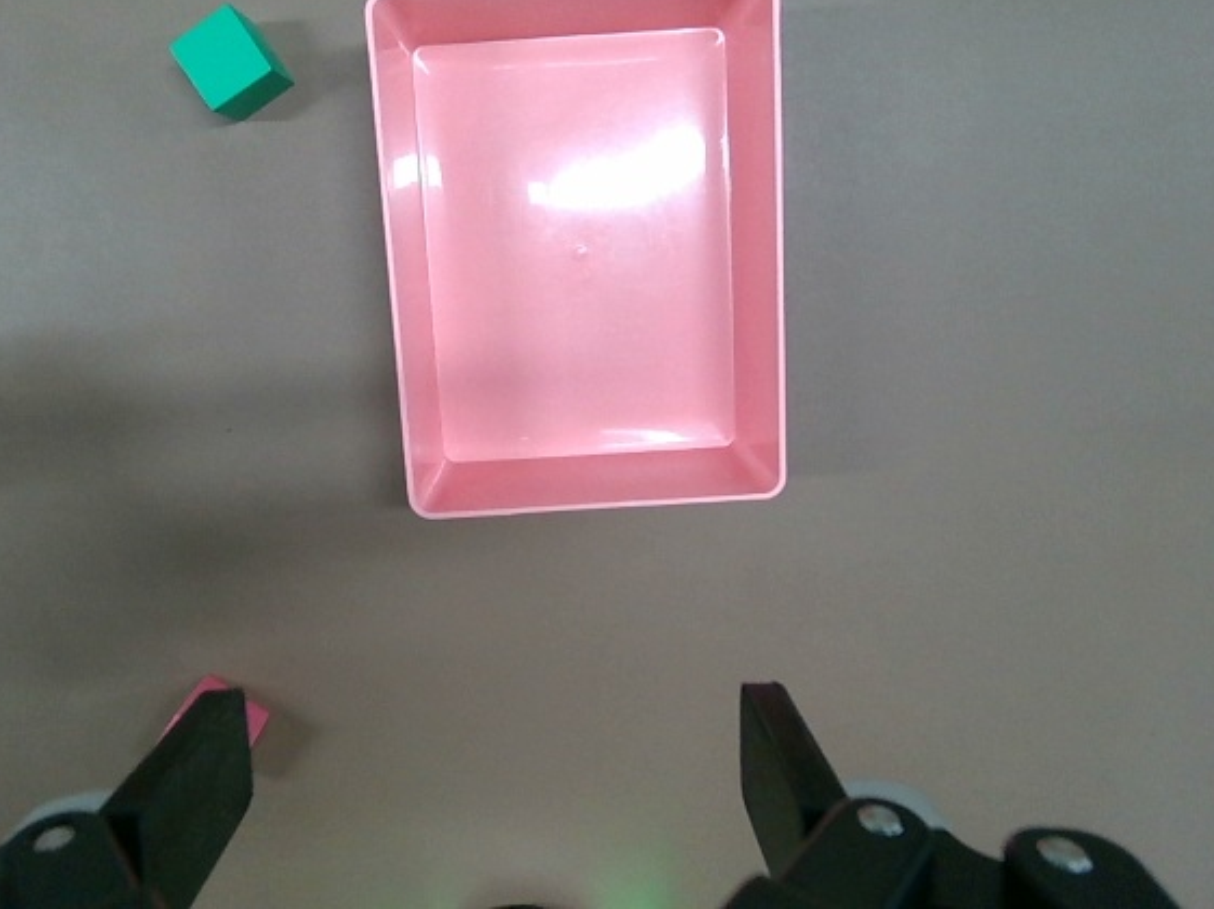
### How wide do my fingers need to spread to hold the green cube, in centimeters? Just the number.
5.6

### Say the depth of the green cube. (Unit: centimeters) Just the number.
53.6

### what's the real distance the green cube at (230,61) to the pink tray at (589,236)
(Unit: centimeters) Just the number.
26.4

